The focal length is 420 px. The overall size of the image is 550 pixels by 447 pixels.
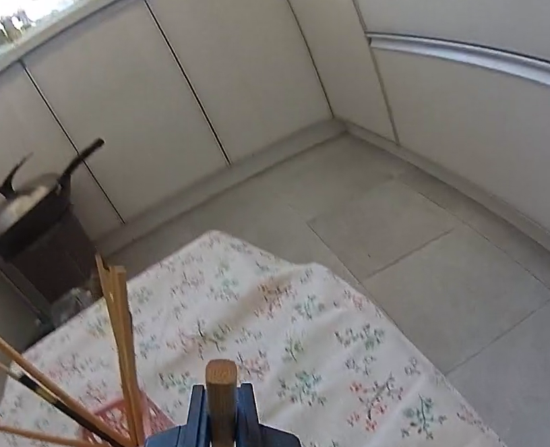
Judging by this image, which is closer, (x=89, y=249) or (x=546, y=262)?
(x=546, y=262)

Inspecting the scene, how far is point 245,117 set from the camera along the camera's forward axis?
1.347 m

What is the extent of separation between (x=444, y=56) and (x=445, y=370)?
1.916 feet

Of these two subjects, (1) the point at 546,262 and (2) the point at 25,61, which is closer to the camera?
(1) the point at 546,262

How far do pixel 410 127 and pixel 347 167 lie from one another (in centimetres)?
31.6

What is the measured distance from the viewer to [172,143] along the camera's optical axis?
4.249ft

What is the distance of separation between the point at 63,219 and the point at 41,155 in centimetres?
27.9

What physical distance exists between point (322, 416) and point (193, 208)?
114.0cm

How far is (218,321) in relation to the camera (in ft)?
1.666

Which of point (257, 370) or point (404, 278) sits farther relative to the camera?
point (404, 278)

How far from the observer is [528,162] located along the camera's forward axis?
25.75 inches

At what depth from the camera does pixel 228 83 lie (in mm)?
1274

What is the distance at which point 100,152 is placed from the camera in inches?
47.83

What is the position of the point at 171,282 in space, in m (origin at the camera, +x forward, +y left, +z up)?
(0.617, 0.158, -0.089)

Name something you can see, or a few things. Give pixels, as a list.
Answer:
- pink basket (112, 445)

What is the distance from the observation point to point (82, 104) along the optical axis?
1133 mm

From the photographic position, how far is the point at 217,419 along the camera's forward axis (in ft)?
0.305

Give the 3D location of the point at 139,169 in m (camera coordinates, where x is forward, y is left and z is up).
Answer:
(1.290, 0.431, 0.184)
